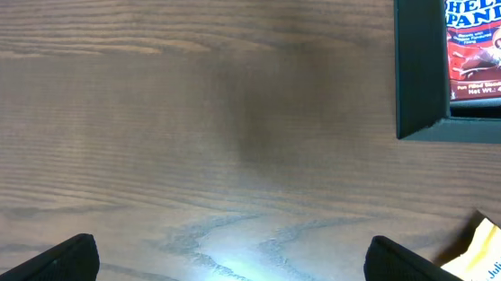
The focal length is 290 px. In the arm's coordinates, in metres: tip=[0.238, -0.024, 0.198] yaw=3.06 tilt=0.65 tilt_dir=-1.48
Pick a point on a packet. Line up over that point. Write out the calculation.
Packet: pixel (483, 267)
Spot straight below the gripper: (253, 217)
Gap right in the picture ≈ 0.198 m
Gap up in the picture ≈ -0.037 m
Picture right, in the arm's axes = (cos(yaw), sin(yaw)) = (cos(3.06), sin(3.06)) = (-0.997, 0.082)
Picture up, in the arm's axes = (-sin(yaw), cos(yaw)) = (-0.082, -0.997)
Move = gap right · picture right + gap up · picture up = 0.198 · (-0.997, 0.082) + (-0.037) · (-0.082, -0.997) = (-0.194, 0.053) m
Goal = tip + move = (0.238, -0.024) + (-0.194, 0.053) = (0.044, 0.029) m
Length of the move = √((-0.194)² + 0.053²) = 0.201 m
Already lined up (within 0.02 m)? 0.201 ≥ 0.02, so no
